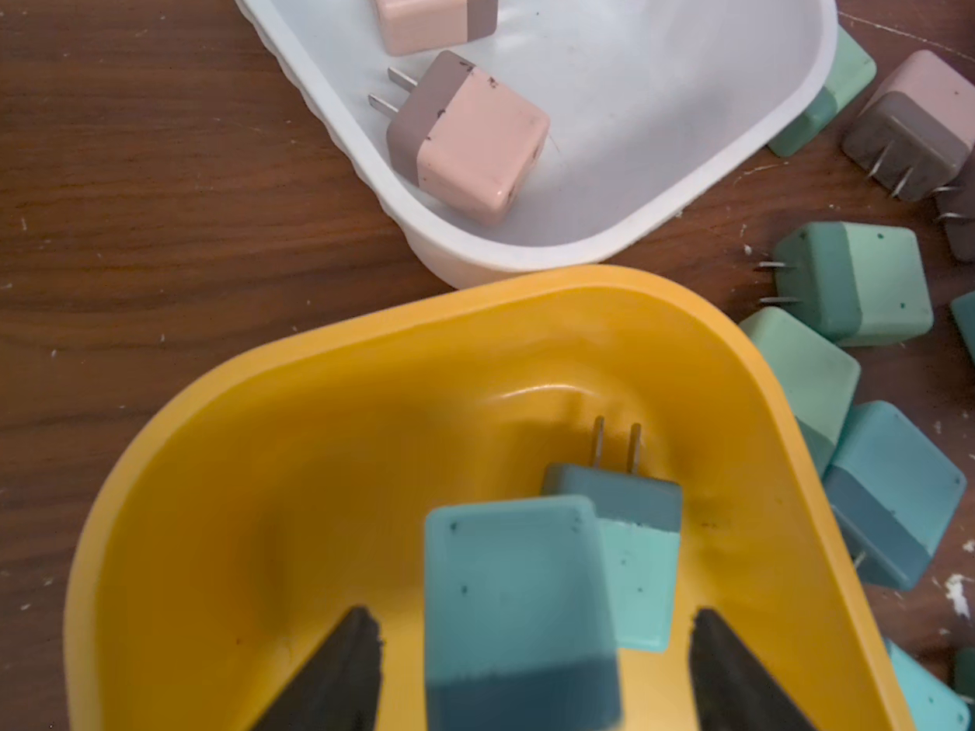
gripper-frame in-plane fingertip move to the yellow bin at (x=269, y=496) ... 7.8 centimeters left / 2.8 centimeters down.
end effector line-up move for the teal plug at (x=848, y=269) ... 11.9 centimeters right / 1.7 centimeters up.
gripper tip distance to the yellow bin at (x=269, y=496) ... 10.1 centimeters.
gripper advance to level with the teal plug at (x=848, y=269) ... 11.8 centimeters.
